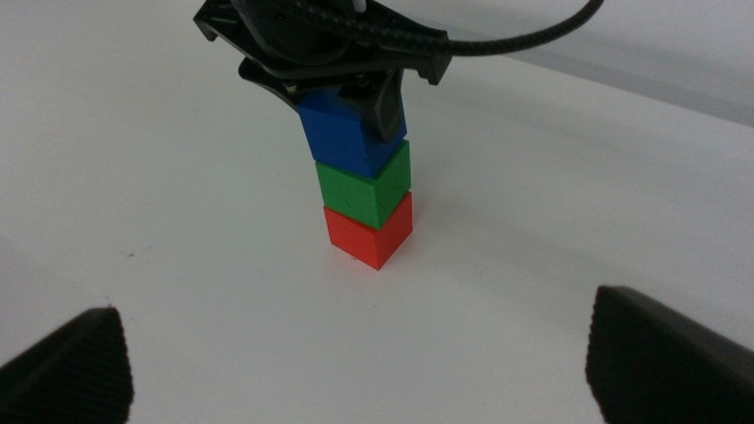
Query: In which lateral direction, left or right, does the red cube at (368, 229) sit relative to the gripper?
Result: Right.
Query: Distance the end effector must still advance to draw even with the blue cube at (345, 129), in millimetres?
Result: 259 millimetres.
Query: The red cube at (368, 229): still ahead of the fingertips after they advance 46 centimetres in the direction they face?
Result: No.
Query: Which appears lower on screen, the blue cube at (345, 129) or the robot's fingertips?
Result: The robot's fingertips.
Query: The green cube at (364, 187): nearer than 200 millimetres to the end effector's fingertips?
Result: No.
